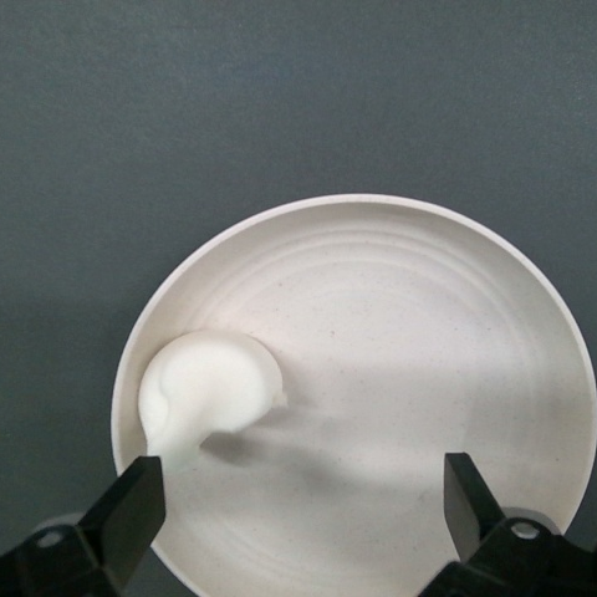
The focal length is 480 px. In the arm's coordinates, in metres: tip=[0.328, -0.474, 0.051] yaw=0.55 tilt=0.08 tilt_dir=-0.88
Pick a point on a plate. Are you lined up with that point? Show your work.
Plate: at (422, 342)
Where the gripper would land: (311, 419)
Gap right in the picture ≈ 0.050 m
Gap up in the picture ≈ 0.035 m
Picture right, in the arm's axes = (cos(yaw), sin(yaw)) = (cos(0.55), sin(0.55)) = (0.853, 0.523)
Picture up, in the arm's axes = (-sin(yaw), cos(yaw)) = (-0.523, 0.853)
Move = gap right × picture right + gap up × picture up = 0.050 × (0.853, 0.523) + 0.035 × (-0.523, 0.853) = (0.024, 0.056) m
Target = tip + move = (0.328, -0.474) + (0.024, 0.056) = (0.352, -0.418) m
Length of the move = √(0.024² + 0.056²) = 0.061 m
Lined up (within 0.02 m)? 0.061 ≥ 0.02, so no
